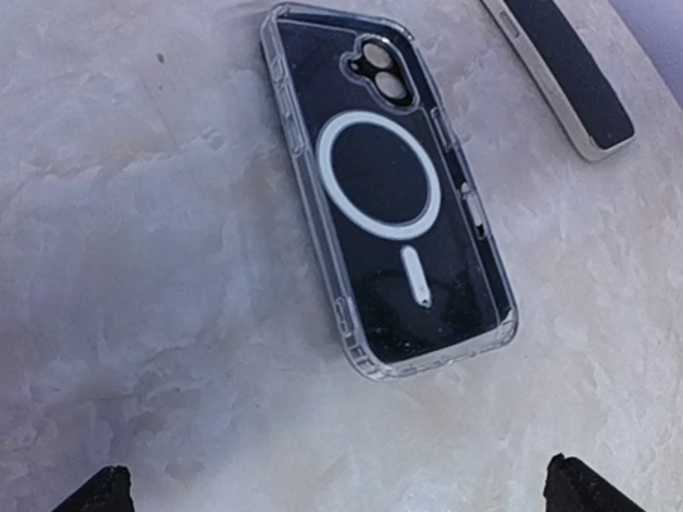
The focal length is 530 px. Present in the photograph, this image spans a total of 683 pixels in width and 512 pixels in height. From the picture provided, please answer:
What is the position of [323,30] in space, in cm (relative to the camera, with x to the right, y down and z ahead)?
(-0.8, -9.7, 21.3)

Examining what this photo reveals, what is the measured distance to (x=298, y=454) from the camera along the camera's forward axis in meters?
0.164

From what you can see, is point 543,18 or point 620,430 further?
point 543,18

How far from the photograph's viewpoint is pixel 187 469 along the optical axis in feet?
0.483

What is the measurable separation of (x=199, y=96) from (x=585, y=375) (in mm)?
214

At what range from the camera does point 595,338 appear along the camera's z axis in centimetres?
24.5

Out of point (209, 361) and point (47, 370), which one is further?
point (209, 361)

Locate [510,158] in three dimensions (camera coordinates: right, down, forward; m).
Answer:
(0.087, -0.049, 0.258)

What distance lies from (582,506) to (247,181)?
0.495 ft

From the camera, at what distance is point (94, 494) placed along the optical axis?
8.0 centimetres

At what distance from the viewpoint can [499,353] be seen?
0.214 m

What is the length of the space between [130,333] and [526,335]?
0.164 meters

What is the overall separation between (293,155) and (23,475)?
0.142 metres

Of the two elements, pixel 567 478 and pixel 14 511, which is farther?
pixel 14 511

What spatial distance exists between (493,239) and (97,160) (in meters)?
0.155

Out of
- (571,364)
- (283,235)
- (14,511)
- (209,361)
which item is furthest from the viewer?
(571,364)

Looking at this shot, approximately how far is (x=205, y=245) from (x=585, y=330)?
0.609 ft

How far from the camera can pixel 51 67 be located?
16.6 centimetres

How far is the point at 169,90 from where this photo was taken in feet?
0.608

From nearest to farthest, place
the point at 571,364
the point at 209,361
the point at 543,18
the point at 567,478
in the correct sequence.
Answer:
the point at 567,478
the point at 209,361
the point at 571,364
the point at 543,18

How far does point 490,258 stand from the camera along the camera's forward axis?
20.7 cm

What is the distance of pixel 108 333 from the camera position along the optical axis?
150 mm

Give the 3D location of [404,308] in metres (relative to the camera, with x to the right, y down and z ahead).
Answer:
(0.022, 0.018, 0.183)
